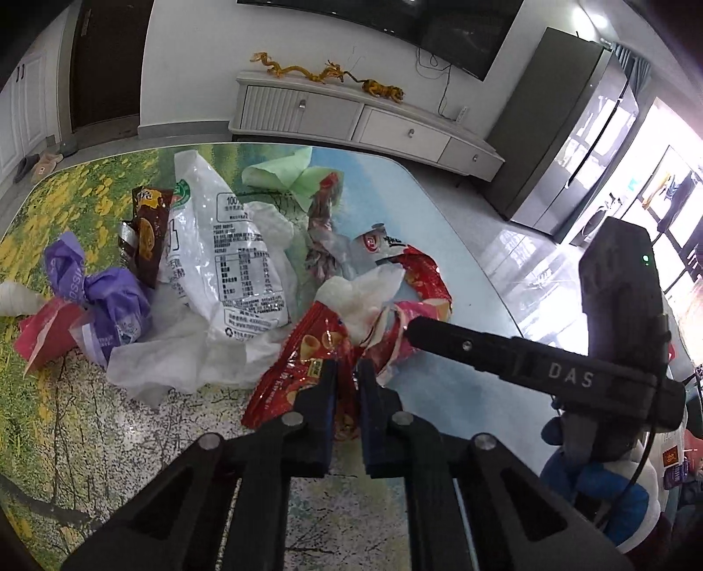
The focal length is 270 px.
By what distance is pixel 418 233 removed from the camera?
28.7cm

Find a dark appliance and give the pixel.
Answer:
[567, 128]

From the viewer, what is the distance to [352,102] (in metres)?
1.098

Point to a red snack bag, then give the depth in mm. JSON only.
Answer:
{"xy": [308, 352], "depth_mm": 138}

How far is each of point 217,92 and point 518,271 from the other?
1.991 meters

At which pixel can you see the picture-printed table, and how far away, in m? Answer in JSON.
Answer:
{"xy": [448, 246], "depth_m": 0.293}

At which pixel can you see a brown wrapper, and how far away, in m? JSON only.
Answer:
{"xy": [150, 233], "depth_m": 0.149}

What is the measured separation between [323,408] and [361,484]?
78 mm

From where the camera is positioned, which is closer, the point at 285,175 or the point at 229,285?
the point at 229,285

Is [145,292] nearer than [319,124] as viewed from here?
Yes

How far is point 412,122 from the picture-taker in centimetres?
126.8

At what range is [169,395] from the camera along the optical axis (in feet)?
0.394

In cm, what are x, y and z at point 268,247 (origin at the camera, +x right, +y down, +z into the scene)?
(-5.3, -3.3, 17.4)

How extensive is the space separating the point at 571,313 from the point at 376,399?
197.6 cm

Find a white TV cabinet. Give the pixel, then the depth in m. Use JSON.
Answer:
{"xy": [365, 119], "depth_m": 1.200}

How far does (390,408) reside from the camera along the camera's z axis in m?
0.086

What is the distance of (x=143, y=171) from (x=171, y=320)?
0.696ft

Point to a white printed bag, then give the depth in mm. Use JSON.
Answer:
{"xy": [229, 251], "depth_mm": 152}

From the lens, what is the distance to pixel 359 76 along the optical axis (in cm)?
118.1

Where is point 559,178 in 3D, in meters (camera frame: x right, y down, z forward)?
(1.570, -0.878, 1.400)

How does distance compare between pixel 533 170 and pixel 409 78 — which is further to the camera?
pixel 533 170

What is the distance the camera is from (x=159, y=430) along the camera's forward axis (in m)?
0.106

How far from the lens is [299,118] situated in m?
1.097
